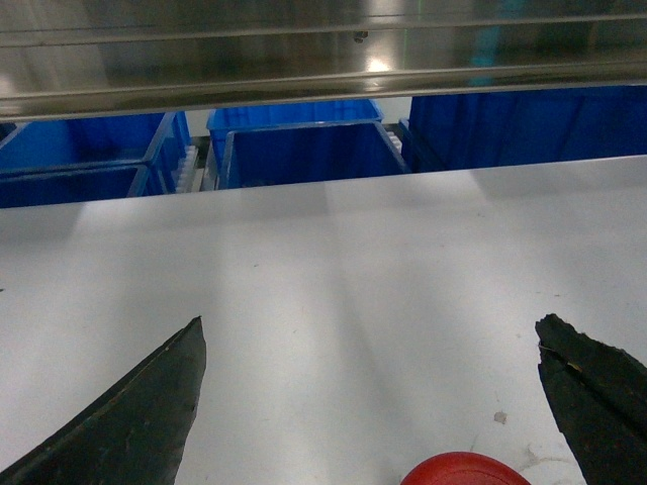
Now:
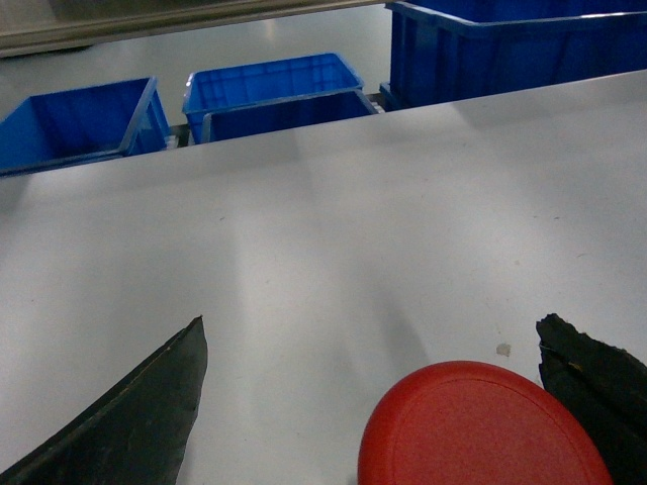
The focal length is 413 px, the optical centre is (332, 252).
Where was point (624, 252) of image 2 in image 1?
[615, 334]
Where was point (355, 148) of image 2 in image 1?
[379, 207]
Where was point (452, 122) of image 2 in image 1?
[469, 190]
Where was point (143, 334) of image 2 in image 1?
hidden
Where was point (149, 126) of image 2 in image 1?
[171, 135]
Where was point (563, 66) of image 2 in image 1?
[576, 126]
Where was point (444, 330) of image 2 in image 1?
[449, 394]
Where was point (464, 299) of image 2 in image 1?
[468, 366]
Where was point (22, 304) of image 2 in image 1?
[74, 331]
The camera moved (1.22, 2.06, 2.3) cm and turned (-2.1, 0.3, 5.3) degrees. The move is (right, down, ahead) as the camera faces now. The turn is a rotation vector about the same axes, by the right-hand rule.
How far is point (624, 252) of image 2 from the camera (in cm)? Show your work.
Same point in image 1: (615, 334)
Lens distortion: small
With the camera's turn undone = (615, 334) rotated by (2.1, -0.3, -5.3) degrees = (616, 292)
Disparity in y = 292 - 252 = 40 px
Pixels from centre = 292 - 252 = 40 px
Depth = (focal length · move down - pixels from centre · move ahead) / disparity = (413 · 2.06 - 40 · 2.3) / 40 = (850.78 - 92) / 40 = 758.78 / 40 = 19.0 cm
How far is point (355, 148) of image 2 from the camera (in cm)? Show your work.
Same point in image 1: (379, 207)
Lens distortion: small
With the camera's turn undone = (379, 207) rotated by (2.1, -0.3, -5.3) degrees = (372, 188)
Disparity in y = 188 - 148 = 40 px
Pixels from centre = 188 - 252 = -64 px
Depth = (focal length · move down - pixels from centre · move ahead) / disparity = (413 · 2.06 - (-64) · 2.3) / 40 = (850.78 - (-147.2)) / 40 = 997.98 / 40 = 24.9 cm
